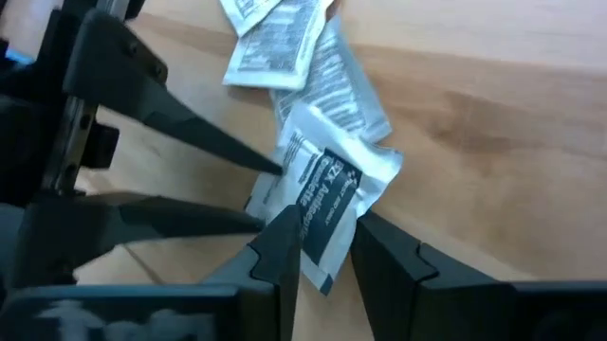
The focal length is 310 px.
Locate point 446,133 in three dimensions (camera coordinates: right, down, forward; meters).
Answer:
(0.047, -0.012, 0.100)

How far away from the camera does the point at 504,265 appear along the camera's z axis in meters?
0.086

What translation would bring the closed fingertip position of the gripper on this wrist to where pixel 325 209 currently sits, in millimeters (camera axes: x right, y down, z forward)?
(-2, -5, -2)

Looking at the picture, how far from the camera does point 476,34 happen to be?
0.331 feet

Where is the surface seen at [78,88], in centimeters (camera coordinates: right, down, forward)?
(-6.9, -2.5, 9.4)

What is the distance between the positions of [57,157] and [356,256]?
11.1 cm

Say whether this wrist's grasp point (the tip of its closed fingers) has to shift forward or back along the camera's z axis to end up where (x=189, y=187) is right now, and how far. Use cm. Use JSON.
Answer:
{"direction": "forward", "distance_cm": 4.5}

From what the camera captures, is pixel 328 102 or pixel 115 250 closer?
pixel 328 102

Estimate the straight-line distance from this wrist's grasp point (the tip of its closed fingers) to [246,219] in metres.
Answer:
0.035

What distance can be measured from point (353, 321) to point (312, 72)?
0.094 meters

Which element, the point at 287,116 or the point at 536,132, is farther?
the point at 287,116

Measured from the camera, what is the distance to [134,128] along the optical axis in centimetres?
18.8

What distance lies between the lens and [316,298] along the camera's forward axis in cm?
11.1

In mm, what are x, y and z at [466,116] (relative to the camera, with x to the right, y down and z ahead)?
(52, -17, 98)

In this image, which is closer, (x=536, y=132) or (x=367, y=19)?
(x=536, y=132)

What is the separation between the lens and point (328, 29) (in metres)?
0.125

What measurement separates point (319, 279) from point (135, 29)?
20.6 cm

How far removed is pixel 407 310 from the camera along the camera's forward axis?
65mm

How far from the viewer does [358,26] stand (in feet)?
0.402

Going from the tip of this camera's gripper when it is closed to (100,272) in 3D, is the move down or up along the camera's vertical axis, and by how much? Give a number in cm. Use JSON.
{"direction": "down", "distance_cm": 4.1}

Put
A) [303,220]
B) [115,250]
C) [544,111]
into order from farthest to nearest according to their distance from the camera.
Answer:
[115,250] → [303,220] → [544,111]

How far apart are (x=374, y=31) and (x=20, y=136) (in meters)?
0.127

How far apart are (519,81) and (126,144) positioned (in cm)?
19.7

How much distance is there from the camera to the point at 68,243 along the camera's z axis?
100 mm

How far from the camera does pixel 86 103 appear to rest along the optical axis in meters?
0.114

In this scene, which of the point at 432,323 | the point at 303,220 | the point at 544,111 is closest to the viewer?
the point at 432,323
